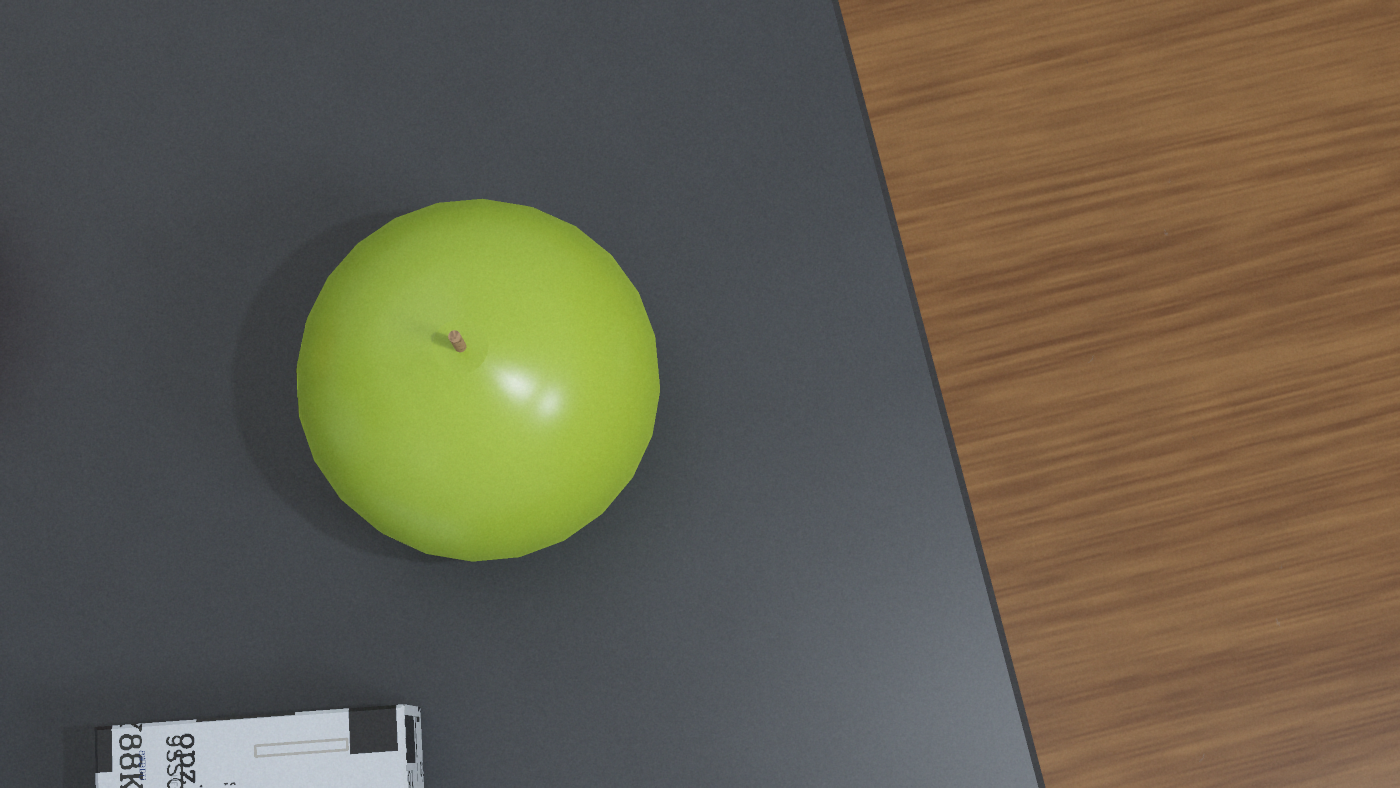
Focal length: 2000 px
What distance separates the surface at 255,435 from the camera?
approximately 0.486m
Taking 0.7m as the threshold, is the surface at 206,746 beyond it from the camera? (yes/no)
no
the surface at 328,775 further than 0.8m from cam
(yes/no)
no
What's the depth to the surface at 398,537?
approximately 0.438m
I'd like the distance from the camera to the surface at 966,674.
approximately 0.476m
In this picture, how far from the camera is the surface at 477,325?
approximately 0.415m
From the camera's point of view, is the surface at 485,388 more than 0.9m away? (yes/no)
no
What's the as-the-crow-flies distance from the surface at 328,775 to the surface at 255,435?
approximately 0.089m
